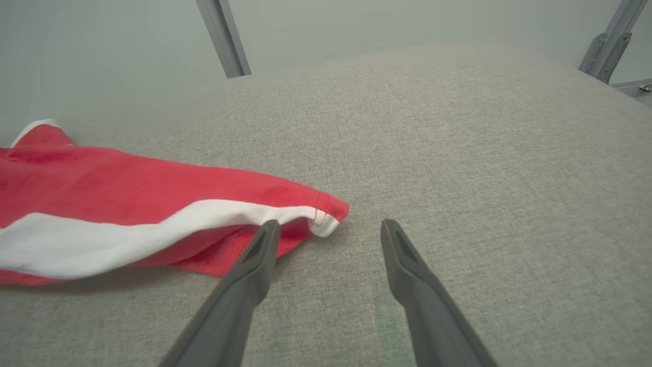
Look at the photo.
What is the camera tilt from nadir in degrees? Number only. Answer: 46
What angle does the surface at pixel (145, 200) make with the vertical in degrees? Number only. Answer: 85
